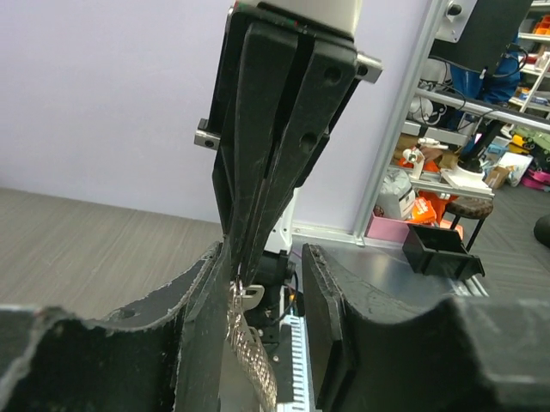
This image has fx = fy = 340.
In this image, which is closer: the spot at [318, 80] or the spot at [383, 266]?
the spot at [318, 80]
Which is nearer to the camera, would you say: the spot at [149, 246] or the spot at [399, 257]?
the spot at [149, 246]
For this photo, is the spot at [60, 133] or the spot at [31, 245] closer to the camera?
the spot at [31, 245]
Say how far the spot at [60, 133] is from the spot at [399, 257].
90.5 cm
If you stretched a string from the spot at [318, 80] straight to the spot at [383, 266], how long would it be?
76.1 cm
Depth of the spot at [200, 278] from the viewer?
9.6 cm
